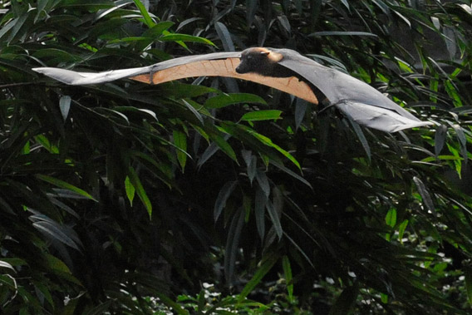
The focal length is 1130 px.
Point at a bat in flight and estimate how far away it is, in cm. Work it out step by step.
Pixel: (269, 74)
Opposite edges: (36, 71), (429, 124)
Span in the image = √((429 − 36)² + (124 − 71)²) = 397 px
True span ≈ 90.2 cm
Depth = focal length × true span / span in the image = 1130 × 90.2 / 397 = 256.7 cm
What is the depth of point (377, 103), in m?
2.39
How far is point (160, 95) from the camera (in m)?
3.39
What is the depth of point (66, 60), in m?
3.44
